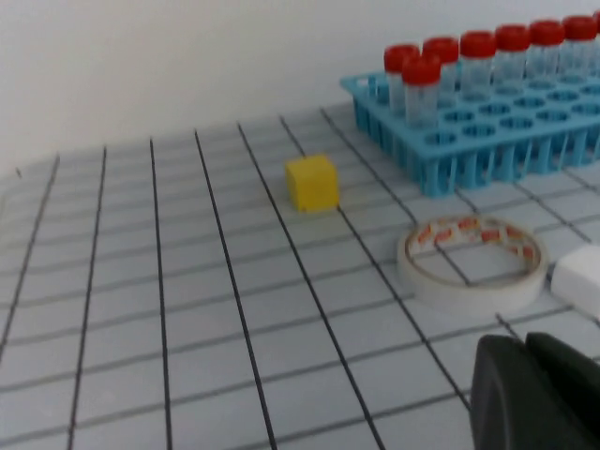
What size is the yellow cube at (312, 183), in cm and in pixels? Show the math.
Actual span ≈ 4.5 cm
Edges: (308, 157), (317, 210)
Apparent span = √((317 - 308)² + (210 - 157)²) = 54 px
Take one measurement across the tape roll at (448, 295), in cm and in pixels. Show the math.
Actual span ≈ 9.3 cm
Edges: (397, 265), (547, 265)
Apparent span = 547 - 397 = 150 px
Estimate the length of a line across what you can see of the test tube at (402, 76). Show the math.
Actual span ≈ 5.8 cm
Edges: (402, 44), (402, 112)
Apparent span = 112 - 44 = 68 px
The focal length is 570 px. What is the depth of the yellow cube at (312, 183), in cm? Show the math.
Depth = focal length · actual span / apparent span = 570 · 4.5 / 54 = 47.5 cm
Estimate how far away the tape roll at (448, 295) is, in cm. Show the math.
Depth = focal length · actual span / apparent span = 570 · 9.3 / 150 = 35.3 cm
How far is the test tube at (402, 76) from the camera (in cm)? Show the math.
Depth = focal length · actual span / apparent span = 570 · 5.8 / 68 = 48.6 cm
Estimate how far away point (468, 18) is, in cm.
65.8
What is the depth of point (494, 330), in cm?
33.7
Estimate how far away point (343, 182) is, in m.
0.520
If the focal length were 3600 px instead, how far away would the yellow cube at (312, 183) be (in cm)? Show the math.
Depth = focal length · actual span / apparent span = 3600 · 4.5 / 54 = 300.0 cm
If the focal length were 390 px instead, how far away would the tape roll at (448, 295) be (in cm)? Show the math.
Depth = focal length · actual span / apparent span = 390 · 9.3 / 150 = 24.2 cm
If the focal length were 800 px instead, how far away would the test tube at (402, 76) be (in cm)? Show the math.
Depth = focal length · actual span / apparent span = 800 · 5.8 / 68 = 68.2 cm
